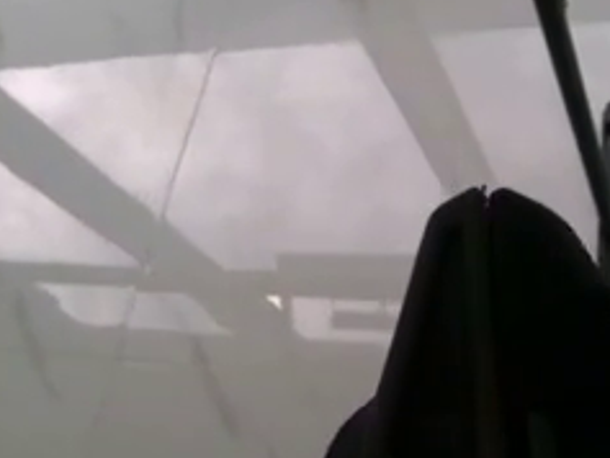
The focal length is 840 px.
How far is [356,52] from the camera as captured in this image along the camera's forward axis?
1.47 m

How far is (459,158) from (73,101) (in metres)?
0.81

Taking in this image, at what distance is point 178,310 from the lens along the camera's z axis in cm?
136.0

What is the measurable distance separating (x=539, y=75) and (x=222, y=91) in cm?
57.9

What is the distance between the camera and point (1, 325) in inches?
58.91

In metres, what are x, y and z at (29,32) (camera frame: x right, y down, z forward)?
(-0.580, -0.417, 1.870)

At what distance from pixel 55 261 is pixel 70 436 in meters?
0.33

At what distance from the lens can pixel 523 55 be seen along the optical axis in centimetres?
132.4

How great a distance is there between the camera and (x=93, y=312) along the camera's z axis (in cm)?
143.1

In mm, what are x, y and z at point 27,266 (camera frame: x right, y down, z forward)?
(-483, 67, 1539)

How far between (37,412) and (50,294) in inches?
8.27

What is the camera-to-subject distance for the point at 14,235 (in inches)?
62.71

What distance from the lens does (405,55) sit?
1425mm

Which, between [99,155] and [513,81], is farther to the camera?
[99,155]

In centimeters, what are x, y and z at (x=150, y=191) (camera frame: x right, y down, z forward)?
(-26.6, -6.3, 150.7)

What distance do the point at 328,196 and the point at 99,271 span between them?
41.7cm

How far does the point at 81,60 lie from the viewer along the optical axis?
175.2 centimetres

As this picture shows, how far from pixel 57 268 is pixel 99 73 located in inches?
16.87

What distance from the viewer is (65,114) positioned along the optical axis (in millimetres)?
1695
